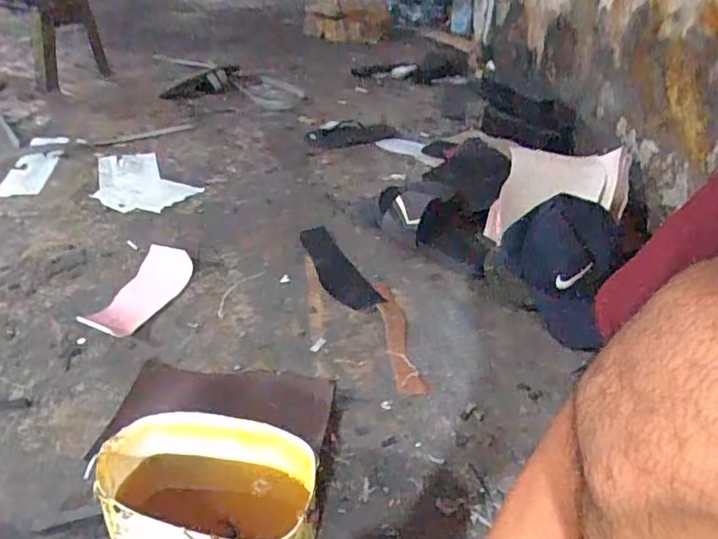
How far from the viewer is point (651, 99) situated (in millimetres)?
1122

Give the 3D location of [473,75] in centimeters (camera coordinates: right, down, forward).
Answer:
(40.3, -68.6, 197.3)

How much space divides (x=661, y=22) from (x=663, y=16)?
0.036ft

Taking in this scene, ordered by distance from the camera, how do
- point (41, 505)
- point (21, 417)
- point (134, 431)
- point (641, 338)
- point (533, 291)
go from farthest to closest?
point (533, 291)
point (21, 417)
point (41, 505)
point (134, 431)
point (641, 338)

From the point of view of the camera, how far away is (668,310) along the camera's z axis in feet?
0.682

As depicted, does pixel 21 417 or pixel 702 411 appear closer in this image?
pixel 702 411

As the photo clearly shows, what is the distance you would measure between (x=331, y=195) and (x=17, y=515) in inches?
32.00

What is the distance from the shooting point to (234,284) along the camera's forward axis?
94.9 centimetres

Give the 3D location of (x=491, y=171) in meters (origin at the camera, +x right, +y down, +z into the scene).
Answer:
(0.278, -0.205, 1.176)

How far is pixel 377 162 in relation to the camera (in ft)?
4.409

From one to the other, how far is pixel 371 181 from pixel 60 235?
66.2 centimetres

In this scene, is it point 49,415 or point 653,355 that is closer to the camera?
point 653,355

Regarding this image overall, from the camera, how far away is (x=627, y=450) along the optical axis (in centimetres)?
20.8

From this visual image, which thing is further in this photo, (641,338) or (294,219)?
(294,219)

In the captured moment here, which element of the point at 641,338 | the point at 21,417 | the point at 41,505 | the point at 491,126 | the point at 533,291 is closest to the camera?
the point at 641,338

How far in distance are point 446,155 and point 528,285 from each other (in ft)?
1.799

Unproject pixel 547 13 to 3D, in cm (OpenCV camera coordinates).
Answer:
(63.8, -86.7, 189.0)

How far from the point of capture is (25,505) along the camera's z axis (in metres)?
0.620

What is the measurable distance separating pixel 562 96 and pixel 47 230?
137.1 centimetres

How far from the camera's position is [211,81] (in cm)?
157.4

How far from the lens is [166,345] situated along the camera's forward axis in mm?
821

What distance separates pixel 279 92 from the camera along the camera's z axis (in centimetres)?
177.8

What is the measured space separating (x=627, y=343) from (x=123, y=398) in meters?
0.683
